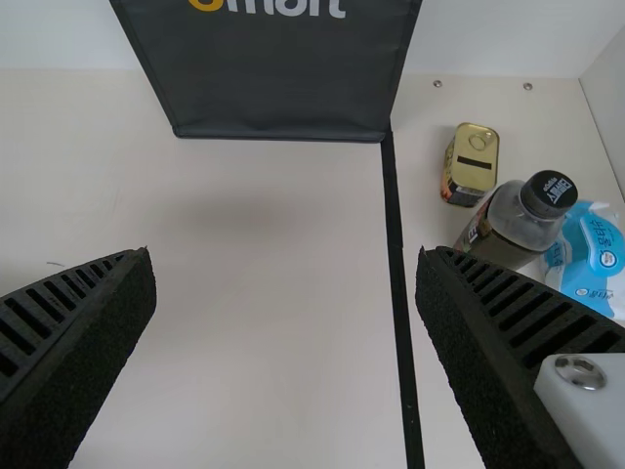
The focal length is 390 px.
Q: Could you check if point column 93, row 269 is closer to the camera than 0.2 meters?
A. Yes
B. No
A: A
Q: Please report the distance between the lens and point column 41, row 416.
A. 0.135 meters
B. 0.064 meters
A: B
